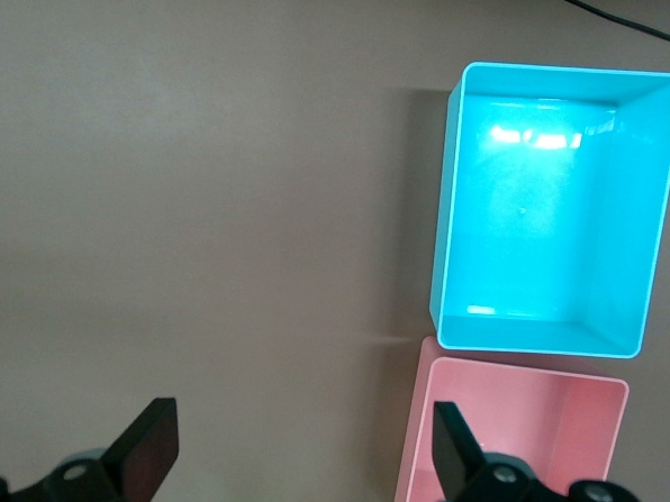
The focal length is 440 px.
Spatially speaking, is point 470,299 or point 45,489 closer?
point 45,489

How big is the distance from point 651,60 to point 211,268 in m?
0.594

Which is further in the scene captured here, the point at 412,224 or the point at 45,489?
the point at 412,224

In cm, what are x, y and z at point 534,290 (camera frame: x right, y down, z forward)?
(26.1, 5.2, 56.5)

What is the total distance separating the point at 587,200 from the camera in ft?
1.792

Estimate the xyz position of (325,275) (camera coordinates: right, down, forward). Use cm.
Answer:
(-1.2, 3.2, 55.6)

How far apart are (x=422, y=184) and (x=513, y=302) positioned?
198mm

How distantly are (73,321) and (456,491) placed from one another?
0.596 meters

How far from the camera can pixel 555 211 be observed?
0.549m

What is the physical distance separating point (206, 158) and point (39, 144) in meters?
0.207

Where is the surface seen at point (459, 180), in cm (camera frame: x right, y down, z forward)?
(15.4, -8.8, 53.8)

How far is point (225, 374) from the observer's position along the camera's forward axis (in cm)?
58.4

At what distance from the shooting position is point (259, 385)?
0.586 meters

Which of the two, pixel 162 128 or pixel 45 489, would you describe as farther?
pixel 162 128

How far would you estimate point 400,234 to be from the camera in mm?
547

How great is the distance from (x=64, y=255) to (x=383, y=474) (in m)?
0.522

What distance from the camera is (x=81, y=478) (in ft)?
0.341

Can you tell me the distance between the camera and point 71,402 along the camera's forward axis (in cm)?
59.5

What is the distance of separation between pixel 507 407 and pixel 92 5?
0.726 metres

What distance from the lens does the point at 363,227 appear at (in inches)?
21.45

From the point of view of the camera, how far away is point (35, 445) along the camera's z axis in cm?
60.7
